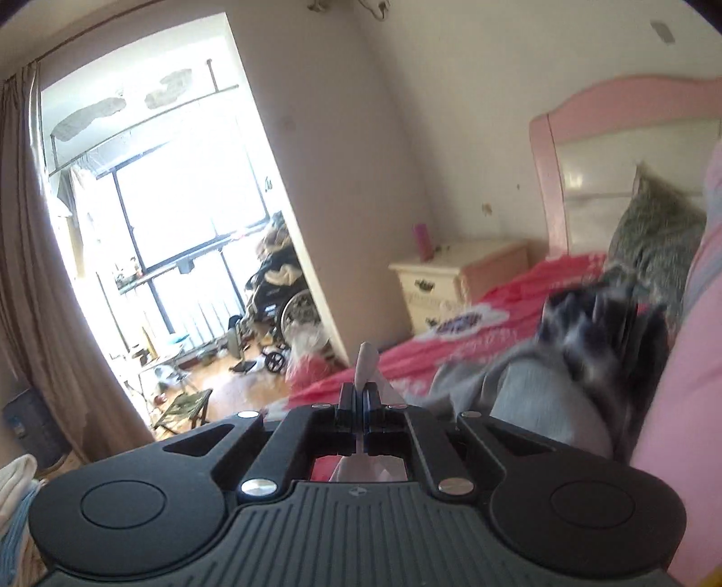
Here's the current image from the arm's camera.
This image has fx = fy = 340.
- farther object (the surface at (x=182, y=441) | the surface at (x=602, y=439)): The surface at (x=602, y=439).
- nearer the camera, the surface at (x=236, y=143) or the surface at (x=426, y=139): The surface at (x=426, y=139).
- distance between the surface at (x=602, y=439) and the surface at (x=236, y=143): 11.9 feet.
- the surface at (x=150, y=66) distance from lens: 5.8 feet.
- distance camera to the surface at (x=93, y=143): 6.9 feet.
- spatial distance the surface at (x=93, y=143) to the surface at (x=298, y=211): 8.1 feet.
